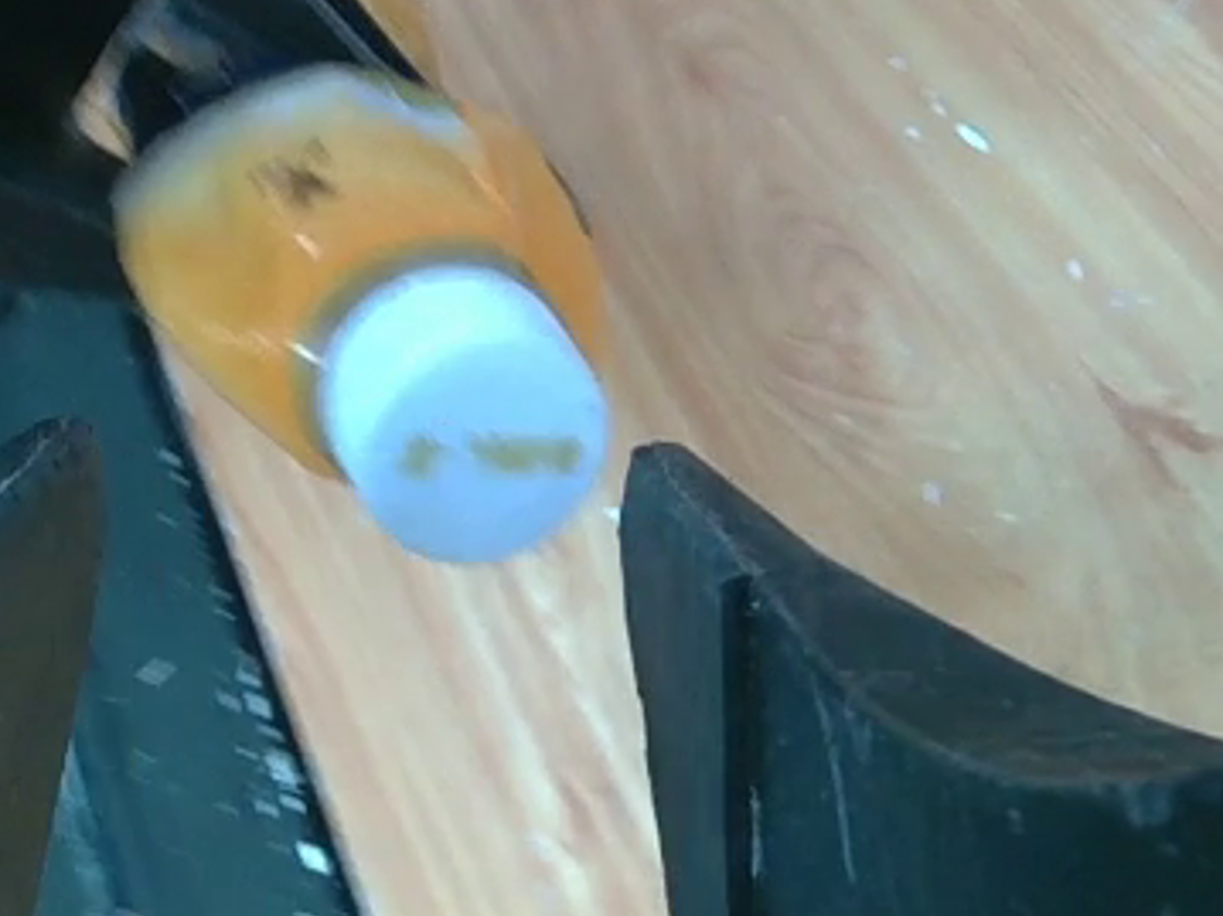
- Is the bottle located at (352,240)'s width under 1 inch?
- No.
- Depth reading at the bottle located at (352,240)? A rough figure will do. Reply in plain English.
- The camera is 7 inches from the bottle located at (352,240).
